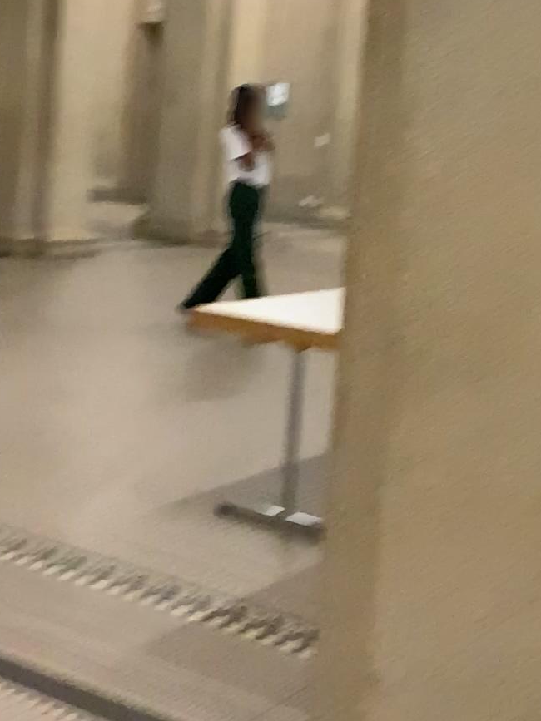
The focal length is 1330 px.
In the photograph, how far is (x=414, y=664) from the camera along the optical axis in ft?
6.61

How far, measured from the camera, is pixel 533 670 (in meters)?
1.92

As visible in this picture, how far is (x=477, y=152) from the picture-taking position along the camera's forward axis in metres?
1.87

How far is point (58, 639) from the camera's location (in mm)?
3760

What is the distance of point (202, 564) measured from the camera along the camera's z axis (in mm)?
4379

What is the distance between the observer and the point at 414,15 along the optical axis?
1920 mm

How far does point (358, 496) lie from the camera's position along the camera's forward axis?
2.12m

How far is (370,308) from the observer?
2024 mm
